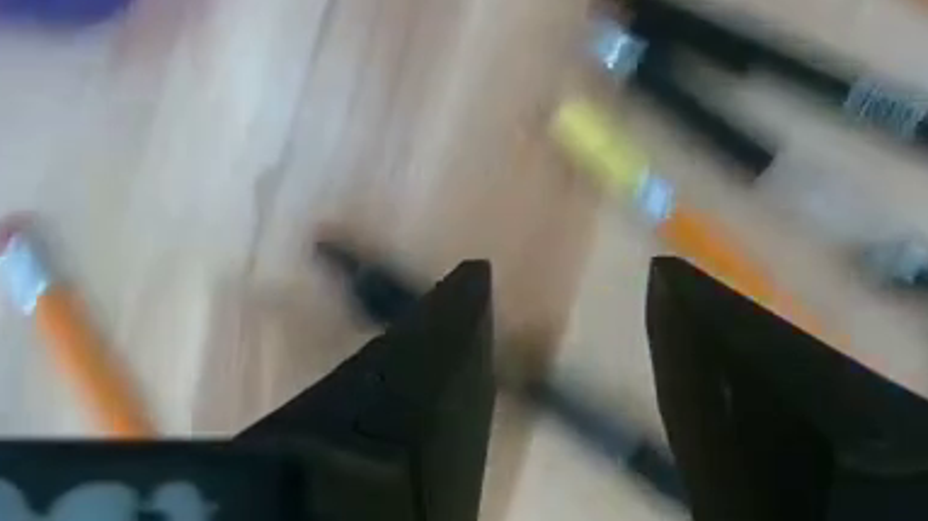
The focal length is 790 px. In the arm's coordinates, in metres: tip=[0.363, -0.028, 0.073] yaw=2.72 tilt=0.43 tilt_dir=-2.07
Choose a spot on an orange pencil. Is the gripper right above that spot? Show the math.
Orange pencil: pixel (47, 296)
Where the gripper would land: (541, 266)
Gap right in the image: about -0.114 m
Gap up in the image: about -0.006 m
Image right, in the arm's axes = (cos(yaw), sin(yaw)) = (cos(2.72), sin(2.72)) = (-0.912, 0.409)
Image up, in the arm's axes = (-sin(yaw), cos(yaw)) = (-0.409, -0.912)
Move = gap right * image right + gap up * image up = -0.114 * (-0.912, 0.409) + (-0.006) * (-0.409, -0.912) = (0.106, -0.041) m
Goal = tip + move = (0.363, -0.028) + (0.106, -0.041) = (0.469, -0.069) m
Length of the move = sqrt(0.106^2 + (-0.041)^2) = 0.114 m
Lined up (within 0.02 m)? 0.114 >= 0.02, so no
